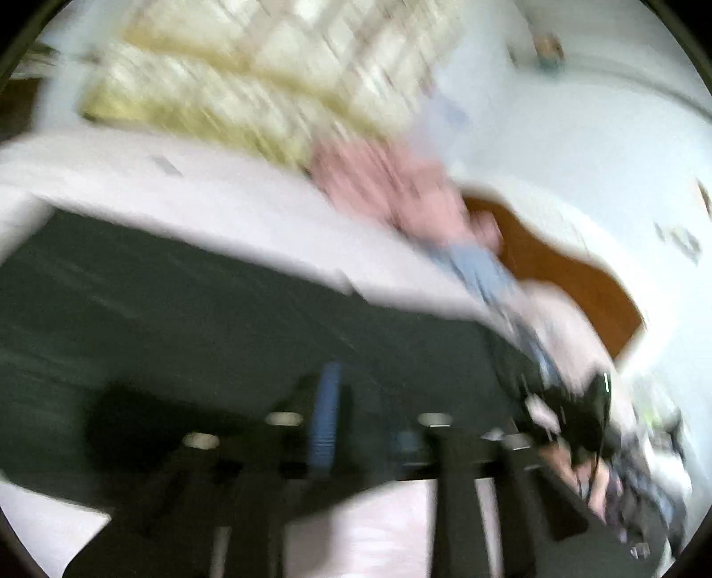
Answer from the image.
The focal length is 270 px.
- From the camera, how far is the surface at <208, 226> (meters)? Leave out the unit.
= 0.385
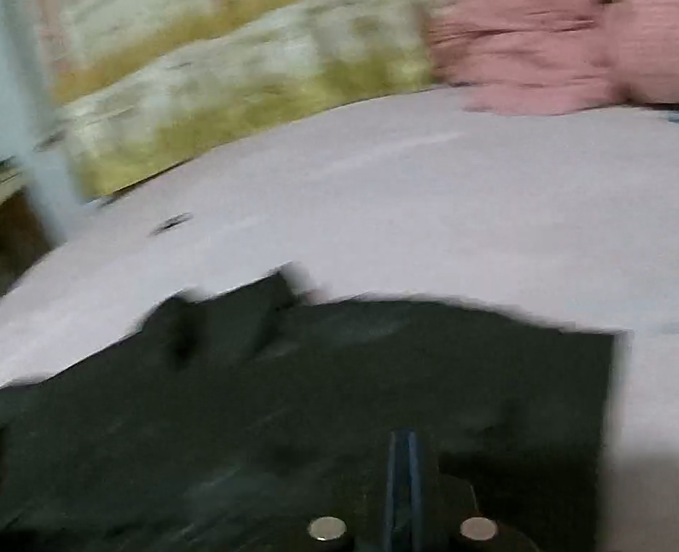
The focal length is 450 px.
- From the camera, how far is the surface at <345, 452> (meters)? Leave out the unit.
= 0.209
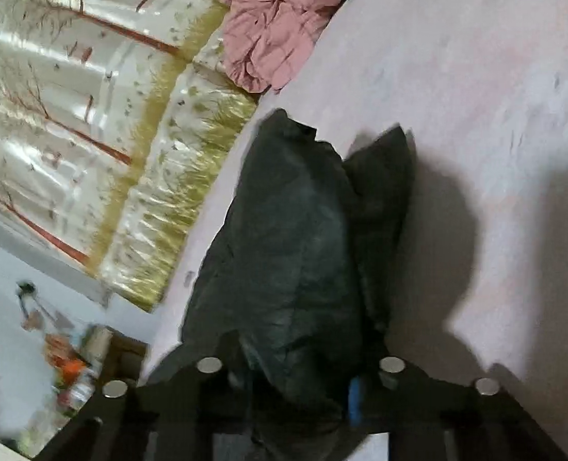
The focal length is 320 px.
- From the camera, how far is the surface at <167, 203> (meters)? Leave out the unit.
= 1.337
